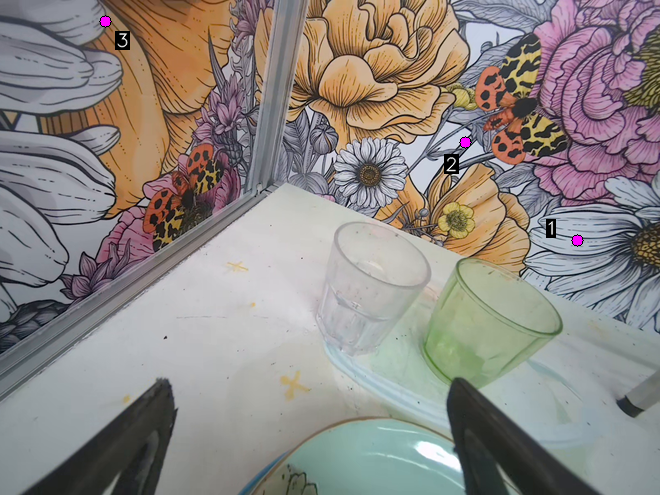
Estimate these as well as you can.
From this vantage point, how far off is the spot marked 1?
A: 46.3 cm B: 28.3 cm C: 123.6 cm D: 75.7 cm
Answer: A
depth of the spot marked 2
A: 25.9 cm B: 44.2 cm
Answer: B
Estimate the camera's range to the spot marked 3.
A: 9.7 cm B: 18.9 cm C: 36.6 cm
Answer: B
